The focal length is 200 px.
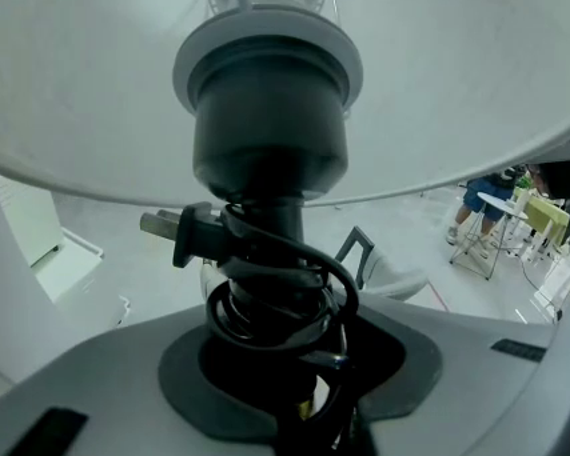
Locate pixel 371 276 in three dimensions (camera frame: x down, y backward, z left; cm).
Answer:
(15.0, -57.2, -25.5)

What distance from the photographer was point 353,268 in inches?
30.15

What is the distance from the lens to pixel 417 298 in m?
1.281

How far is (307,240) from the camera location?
170.7 centimetres

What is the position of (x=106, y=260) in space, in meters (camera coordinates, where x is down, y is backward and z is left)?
(0.254, -1.085, 1.160)

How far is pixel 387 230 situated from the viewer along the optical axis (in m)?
2.018

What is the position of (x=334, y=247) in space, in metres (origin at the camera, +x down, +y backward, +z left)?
(0.168, -1.676, -0.413)

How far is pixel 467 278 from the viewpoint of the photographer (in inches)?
57.90

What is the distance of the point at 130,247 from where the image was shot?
124.0 centimetres

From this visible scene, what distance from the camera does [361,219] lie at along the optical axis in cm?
212.6

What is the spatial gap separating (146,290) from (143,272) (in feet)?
0.472

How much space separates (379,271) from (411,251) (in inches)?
60.65

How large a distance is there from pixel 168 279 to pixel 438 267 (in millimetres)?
2123

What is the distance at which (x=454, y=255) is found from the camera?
68.09 inches

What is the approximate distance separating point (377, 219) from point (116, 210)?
2642 millimetres

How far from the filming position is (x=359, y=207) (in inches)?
92.35
